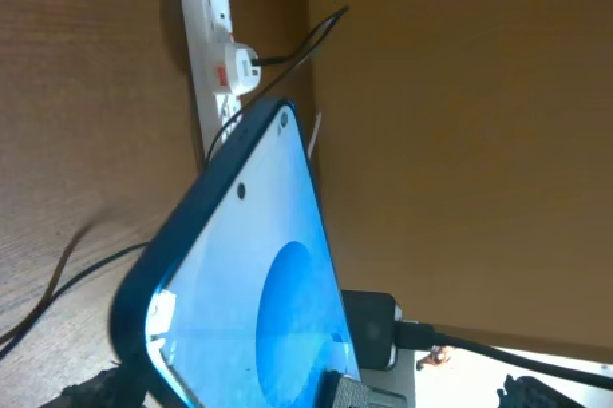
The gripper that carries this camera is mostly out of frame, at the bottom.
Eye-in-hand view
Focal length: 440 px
From the hand camera, give the phone near 230,329's vertical offset from the gripper centerline. Measure in m. Answer in a sentence.

Nudge it 0.018 m up.

Does reaching the phone near 230,329 mean moving the hand left or right? Tell me briefly.

Left for the phone near 230,329.

